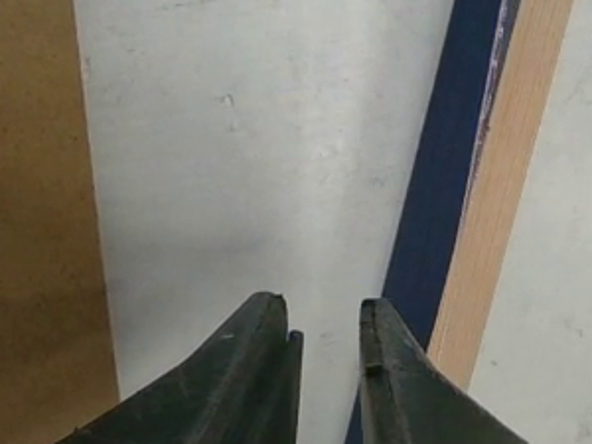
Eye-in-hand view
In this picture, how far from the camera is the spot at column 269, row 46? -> 6.3 in
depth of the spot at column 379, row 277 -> 7.5 in
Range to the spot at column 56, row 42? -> 5.4 in
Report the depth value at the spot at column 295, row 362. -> 6.3 in
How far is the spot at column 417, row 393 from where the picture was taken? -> 3.8 in
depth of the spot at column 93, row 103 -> 5.8 in
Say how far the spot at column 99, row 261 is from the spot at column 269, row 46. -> 2.0 in
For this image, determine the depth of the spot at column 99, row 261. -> 6.0 in
